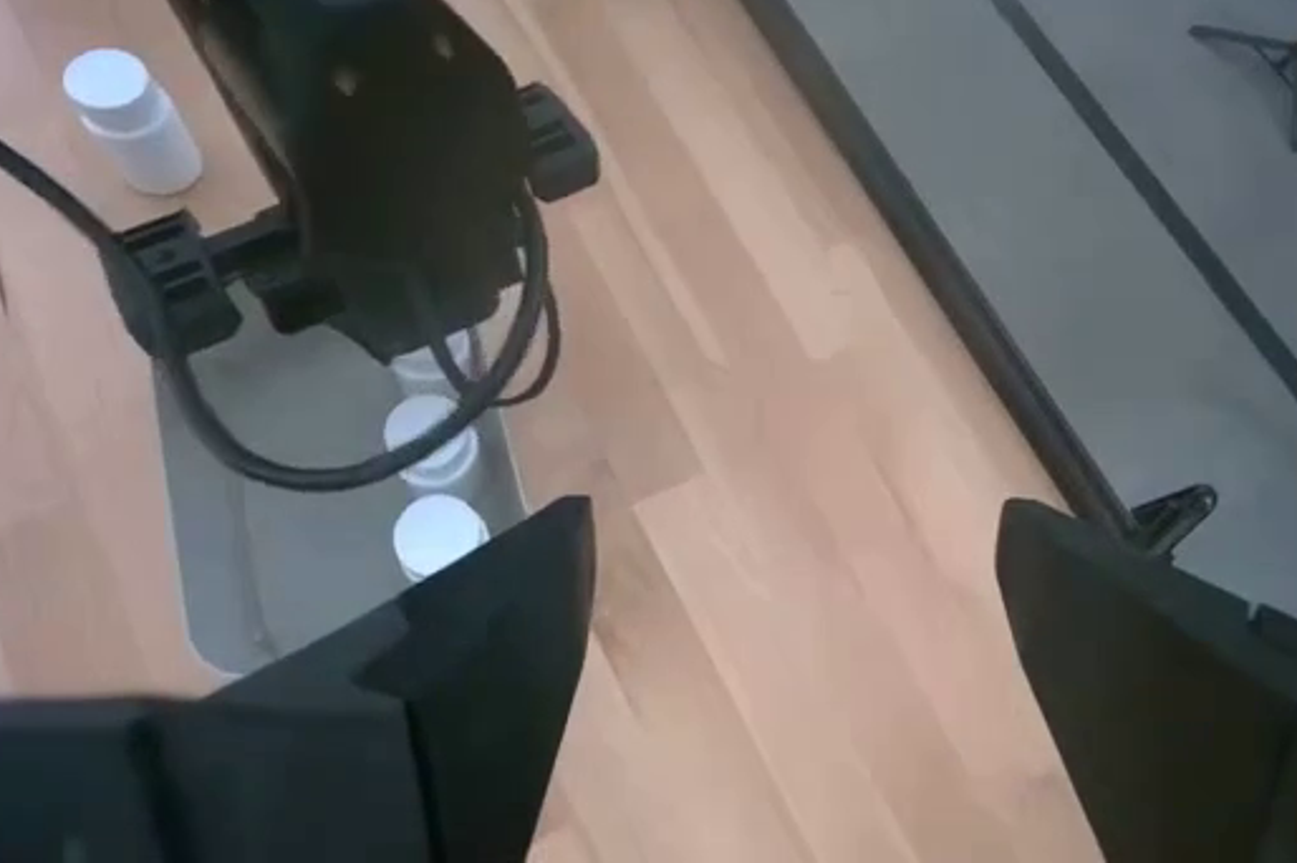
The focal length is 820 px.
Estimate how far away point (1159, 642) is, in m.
0.074
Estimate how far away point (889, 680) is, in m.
0.455
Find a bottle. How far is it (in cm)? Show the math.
Location: (132, 119)
Edges: (101, 146), (167, 94)
Span in the image = sqrt((167 - 101)^2 + (146 - 94)^2) = 84 px
Physical span ≈ 4.2 cm
Depth = focal length * physical span / span in the image = 820 * 4.2 / 84 = 41.0 cm
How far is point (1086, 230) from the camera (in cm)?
175.2
